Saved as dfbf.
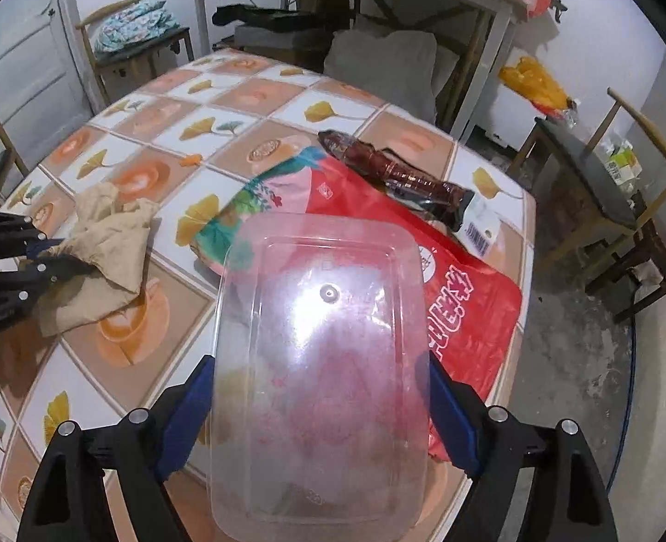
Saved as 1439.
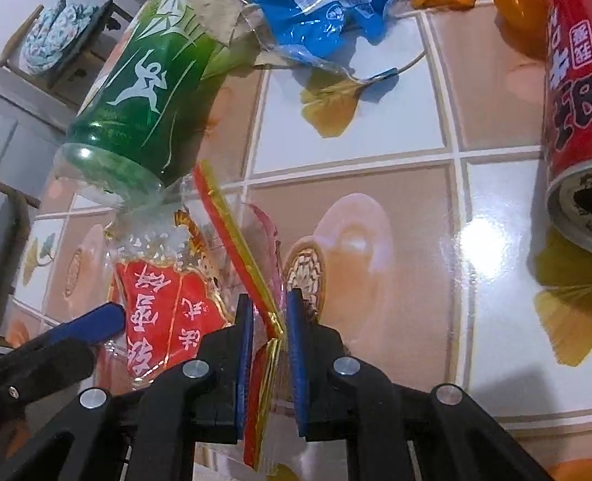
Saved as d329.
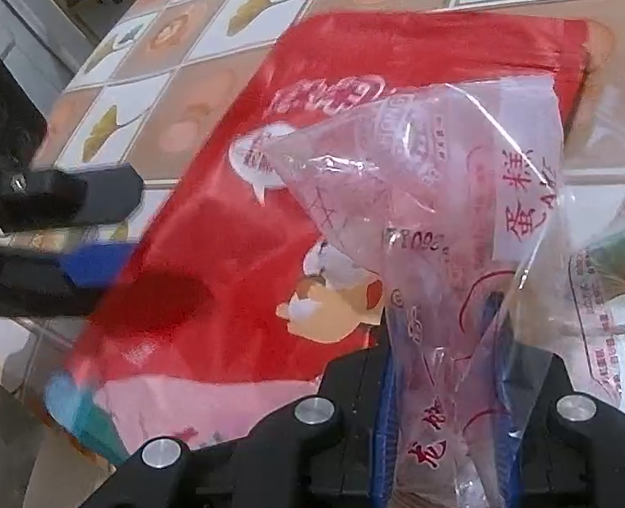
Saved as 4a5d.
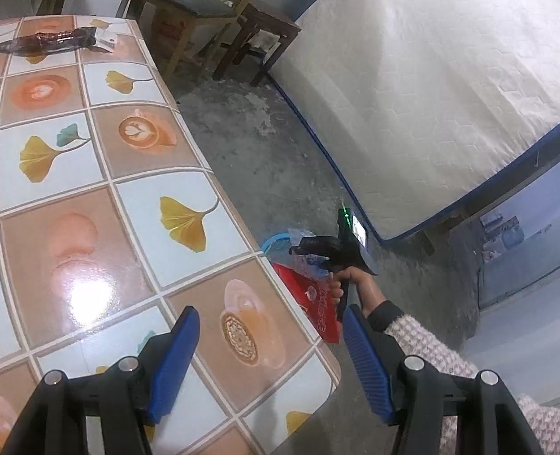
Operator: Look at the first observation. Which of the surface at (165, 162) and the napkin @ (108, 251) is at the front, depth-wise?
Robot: The napkin @ (108, 251).
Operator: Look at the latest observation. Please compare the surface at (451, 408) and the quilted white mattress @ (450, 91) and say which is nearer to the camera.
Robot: The surface at (451, 408).
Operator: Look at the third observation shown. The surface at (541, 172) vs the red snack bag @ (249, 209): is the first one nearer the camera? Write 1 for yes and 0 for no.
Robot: 1
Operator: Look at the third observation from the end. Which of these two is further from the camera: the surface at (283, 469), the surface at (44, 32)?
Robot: The surface at (44, 32).
